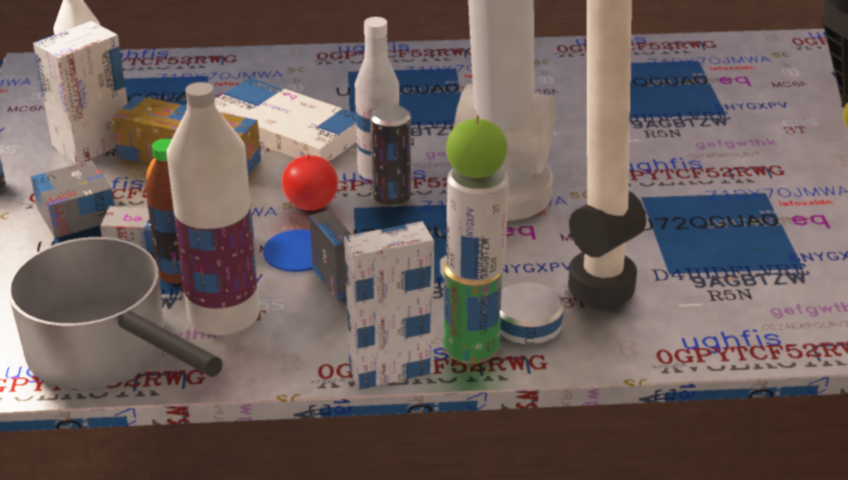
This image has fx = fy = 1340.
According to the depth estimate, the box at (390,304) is 1.5 m from the camera.
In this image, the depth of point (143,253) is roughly 1.6 m.
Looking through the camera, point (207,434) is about 2.4 m away.
